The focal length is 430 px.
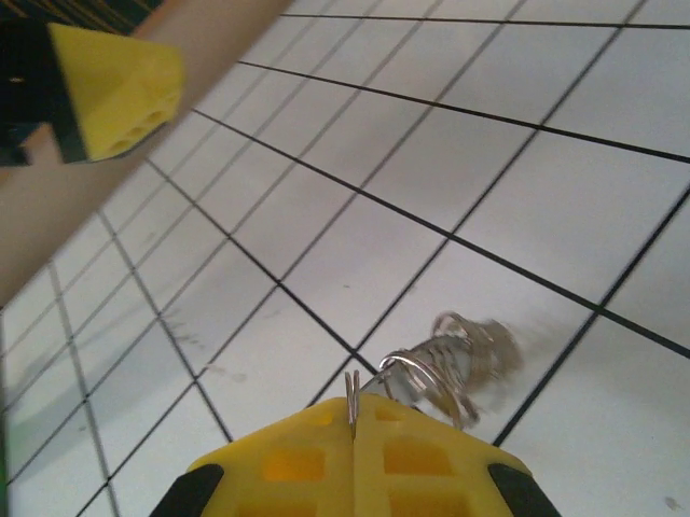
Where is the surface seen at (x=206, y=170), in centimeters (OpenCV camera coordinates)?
(-16.5, -11.0, 50.9)

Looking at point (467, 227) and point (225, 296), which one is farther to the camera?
point (225, 296)

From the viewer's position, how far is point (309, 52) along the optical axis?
535mm

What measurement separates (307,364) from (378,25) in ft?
1.300

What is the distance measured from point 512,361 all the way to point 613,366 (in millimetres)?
46

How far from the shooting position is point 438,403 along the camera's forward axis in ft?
0.718

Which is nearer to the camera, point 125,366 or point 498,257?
point 498,257

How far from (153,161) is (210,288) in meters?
0.317

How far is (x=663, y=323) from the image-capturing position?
0.198 meters

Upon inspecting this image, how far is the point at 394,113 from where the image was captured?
1.259 feet

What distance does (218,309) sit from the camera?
0.364m

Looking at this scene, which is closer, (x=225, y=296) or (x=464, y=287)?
(x=464, y=287)

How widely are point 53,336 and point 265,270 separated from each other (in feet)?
1.013

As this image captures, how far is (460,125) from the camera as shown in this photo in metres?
0.333

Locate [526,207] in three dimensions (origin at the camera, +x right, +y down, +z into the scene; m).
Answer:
(0.114, -0.035, 0.266)

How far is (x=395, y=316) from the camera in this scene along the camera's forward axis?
273 millimetres

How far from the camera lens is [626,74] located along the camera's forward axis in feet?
0.916

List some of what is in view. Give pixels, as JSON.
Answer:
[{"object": "keyring", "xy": [458, 355]}]
